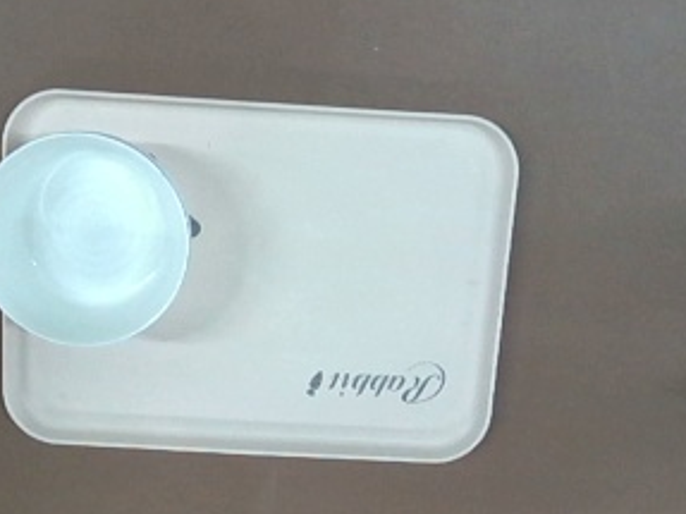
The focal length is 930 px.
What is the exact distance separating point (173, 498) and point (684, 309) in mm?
348

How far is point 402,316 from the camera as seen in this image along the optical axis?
580mm

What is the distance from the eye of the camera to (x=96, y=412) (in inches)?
22.75

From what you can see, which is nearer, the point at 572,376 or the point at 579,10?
the point at 579,10

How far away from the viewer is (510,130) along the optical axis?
0.564 m

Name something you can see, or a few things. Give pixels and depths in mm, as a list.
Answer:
- tray [354,271]: 572 mm

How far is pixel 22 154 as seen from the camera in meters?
0.488

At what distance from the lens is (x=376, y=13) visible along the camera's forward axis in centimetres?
54.3

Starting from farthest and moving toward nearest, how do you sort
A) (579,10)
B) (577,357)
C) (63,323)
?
(577,357), (579,10), (63,323)

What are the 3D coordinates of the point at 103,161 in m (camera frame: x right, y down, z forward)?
(-0.137, -0.054, 0.521)

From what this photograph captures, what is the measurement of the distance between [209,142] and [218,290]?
0.299 ft

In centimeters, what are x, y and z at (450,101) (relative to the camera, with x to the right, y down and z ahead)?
(6.3, -9.3, 55.7)

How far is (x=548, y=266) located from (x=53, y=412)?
0.323 meters

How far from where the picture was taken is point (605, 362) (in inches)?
23.59

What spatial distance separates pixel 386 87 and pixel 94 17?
0.575 ft

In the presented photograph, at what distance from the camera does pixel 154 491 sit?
59.3cm

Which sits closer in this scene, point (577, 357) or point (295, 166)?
point (295, 166)

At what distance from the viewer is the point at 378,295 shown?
576mm
